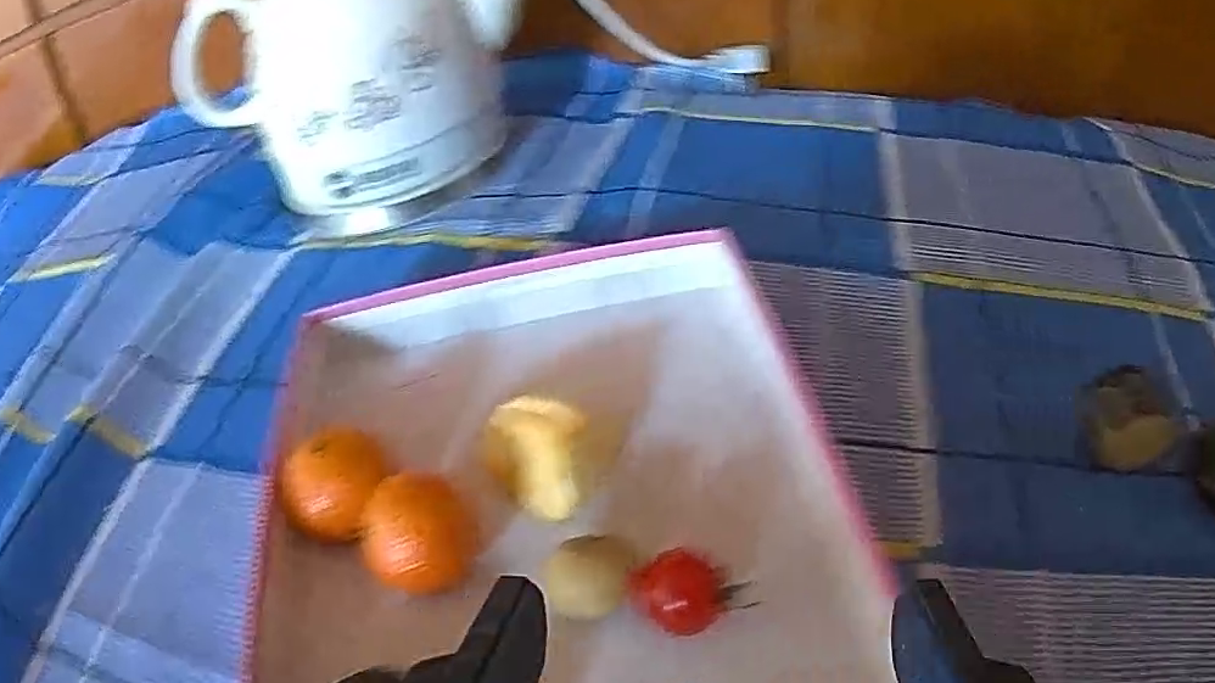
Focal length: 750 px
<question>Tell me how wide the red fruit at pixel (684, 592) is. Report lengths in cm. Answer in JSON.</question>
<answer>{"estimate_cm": 2.6}</answer>
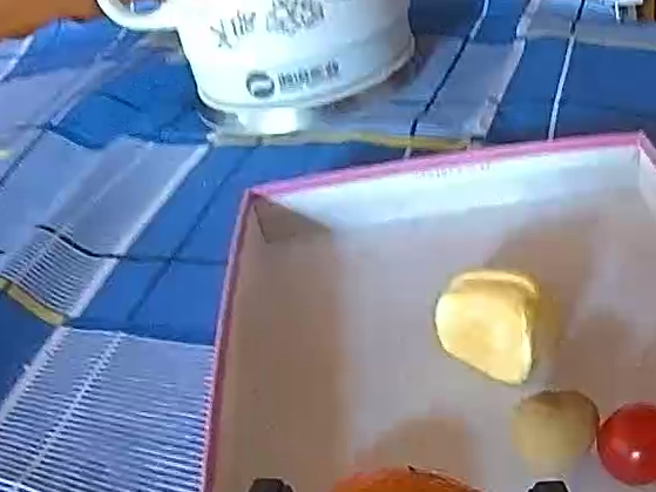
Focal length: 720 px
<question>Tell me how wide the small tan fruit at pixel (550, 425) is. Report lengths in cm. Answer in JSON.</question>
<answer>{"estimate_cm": 2.7}</answer>
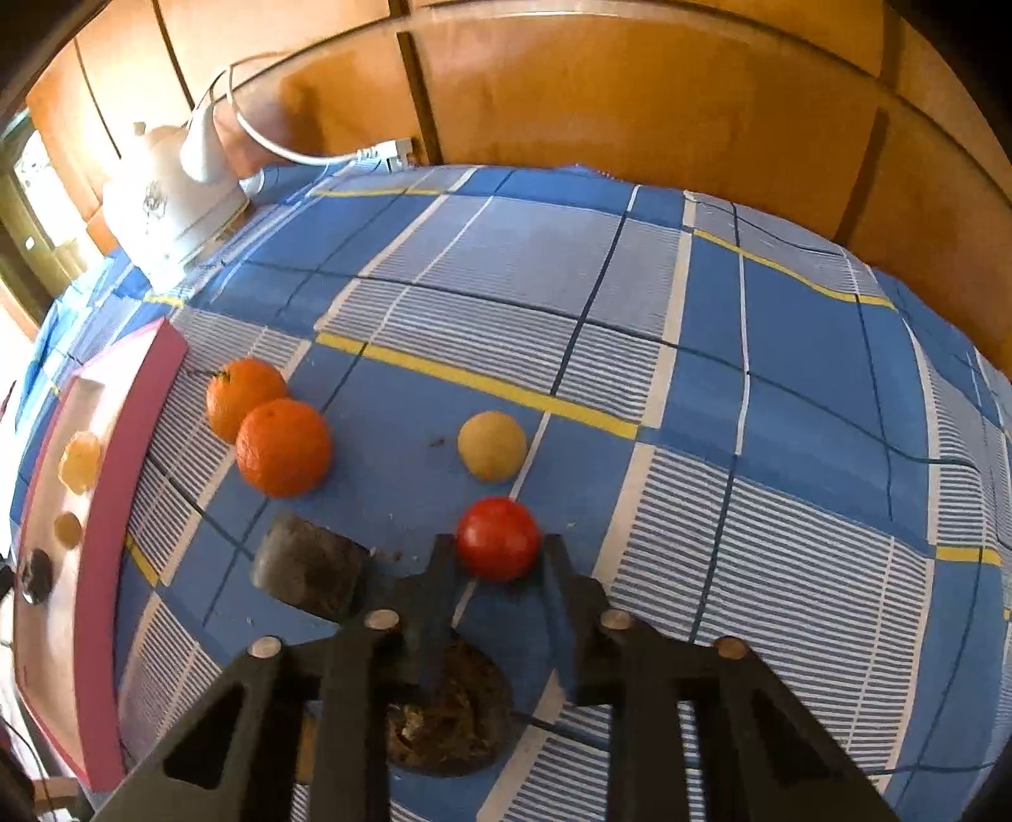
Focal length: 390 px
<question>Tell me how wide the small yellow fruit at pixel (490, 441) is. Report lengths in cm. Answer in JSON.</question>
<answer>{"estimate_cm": 2.3}</answer>
